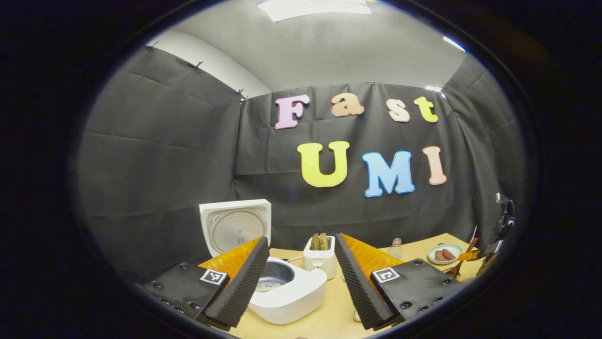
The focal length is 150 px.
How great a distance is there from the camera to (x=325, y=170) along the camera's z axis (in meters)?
1.01

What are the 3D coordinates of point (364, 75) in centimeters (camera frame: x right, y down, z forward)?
(122.6, -212.1, 214.9)

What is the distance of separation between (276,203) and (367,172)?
2.237 ft

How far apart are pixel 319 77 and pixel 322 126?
228.4 centimetres

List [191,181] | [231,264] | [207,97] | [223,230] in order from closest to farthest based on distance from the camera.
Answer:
[231,264] → [223,230] → [191,181] → [207,97]

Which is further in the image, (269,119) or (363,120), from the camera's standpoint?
(269,119)

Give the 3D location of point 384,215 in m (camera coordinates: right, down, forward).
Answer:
(0.550, 0.329, 0.849)

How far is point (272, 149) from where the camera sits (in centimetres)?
115.5

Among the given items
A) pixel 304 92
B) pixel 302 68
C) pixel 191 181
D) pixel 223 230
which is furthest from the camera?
pixel 302 68

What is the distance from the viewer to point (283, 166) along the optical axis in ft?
3.60

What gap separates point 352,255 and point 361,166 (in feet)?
3.02

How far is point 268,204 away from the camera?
542mm

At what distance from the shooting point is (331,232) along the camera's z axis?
923mm

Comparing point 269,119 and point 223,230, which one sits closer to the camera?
point 223,230

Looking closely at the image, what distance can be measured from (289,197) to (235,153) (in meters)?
0.67

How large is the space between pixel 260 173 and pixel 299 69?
100.46 inches

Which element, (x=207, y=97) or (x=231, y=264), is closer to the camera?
(x=231, y=264)

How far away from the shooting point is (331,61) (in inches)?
76.89

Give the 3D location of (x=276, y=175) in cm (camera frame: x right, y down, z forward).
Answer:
(-18.6, 3.5, 109.8)

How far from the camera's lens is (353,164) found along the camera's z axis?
0.96 metres

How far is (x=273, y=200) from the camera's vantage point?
1065 millimetres

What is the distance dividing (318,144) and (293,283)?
95.0 centimetres

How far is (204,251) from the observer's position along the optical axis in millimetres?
739
